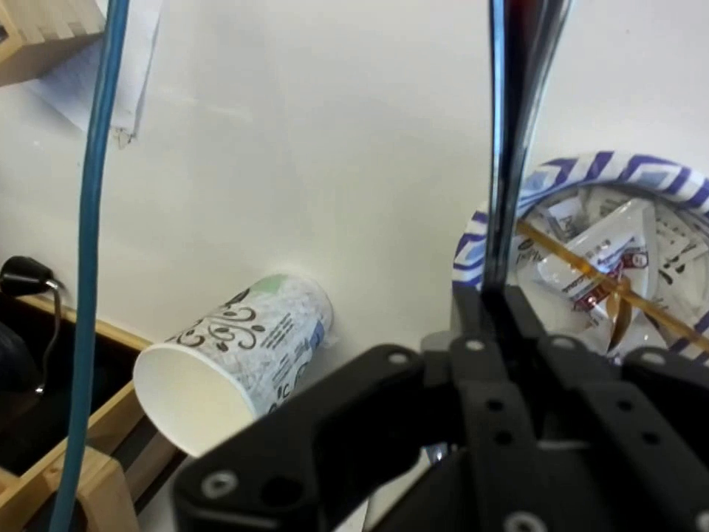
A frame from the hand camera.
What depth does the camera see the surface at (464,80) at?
27.8 centimetres
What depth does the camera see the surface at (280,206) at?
37.0 centimetres
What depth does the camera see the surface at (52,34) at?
32.6 centimetres
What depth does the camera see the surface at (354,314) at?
38.9 centimetres
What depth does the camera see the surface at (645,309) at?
25.6 centimetres
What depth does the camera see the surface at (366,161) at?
32.5 centimetres
